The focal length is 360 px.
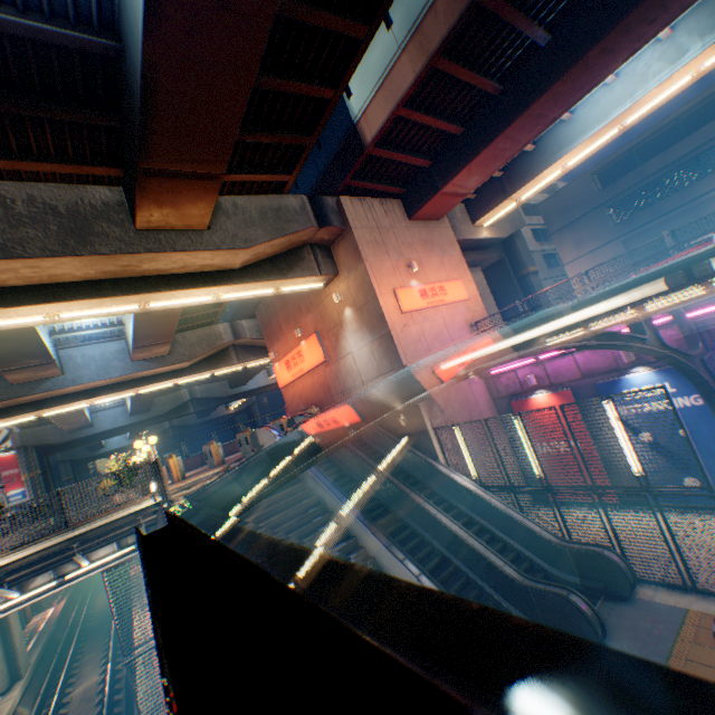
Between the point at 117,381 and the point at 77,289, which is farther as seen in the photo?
the point at 117,381

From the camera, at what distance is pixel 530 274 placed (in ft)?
76.6

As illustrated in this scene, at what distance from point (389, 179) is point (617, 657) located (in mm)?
17479

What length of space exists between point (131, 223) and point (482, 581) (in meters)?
14.3

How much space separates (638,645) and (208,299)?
15565 millimetres

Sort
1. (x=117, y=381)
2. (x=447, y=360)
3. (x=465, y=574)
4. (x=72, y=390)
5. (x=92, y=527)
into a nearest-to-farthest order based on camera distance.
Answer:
(x=447, y=360)
(x=465, y=574)
(x=92, y=527)
(x=72, y=390)
(x=117, y=381)

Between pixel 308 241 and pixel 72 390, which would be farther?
pixel 72 390

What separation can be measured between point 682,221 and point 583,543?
2721cm

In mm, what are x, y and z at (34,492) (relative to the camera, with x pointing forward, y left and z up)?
(34094, 30844, -12838)

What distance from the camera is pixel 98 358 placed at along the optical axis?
829 inches

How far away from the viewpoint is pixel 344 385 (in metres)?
17.8

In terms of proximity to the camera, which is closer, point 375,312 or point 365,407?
point 365,407

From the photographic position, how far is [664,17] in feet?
32.6

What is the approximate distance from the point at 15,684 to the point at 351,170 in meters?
27.6

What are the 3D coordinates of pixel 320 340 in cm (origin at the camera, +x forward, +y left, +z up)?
(1844, 193, 89)

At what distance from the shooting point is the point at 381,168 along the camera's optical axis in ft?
49.1

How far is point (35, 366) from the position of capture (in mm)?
17734

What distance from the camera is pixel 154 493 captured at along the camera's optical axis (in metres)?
12.4

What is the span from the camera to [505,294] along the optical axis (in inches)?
952

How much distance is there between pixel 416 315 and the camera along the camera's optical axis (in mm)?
15219

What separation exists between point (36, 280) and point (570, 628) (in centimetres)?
1610

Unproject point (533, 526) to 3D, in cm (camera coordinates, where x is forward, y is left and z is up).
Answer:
(1065, -524, -504)

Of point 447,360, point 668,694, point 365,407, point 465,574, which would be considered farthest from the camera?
point 465,574
